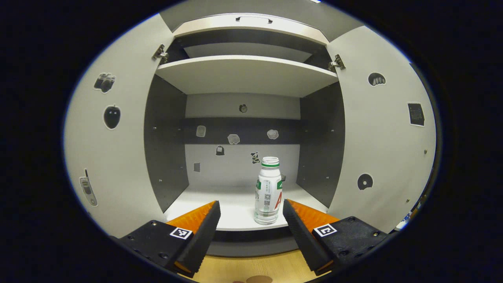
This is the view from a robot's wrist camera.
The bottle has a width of 5.7 centimetres.
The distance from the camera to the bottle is 24.3 centimetres.
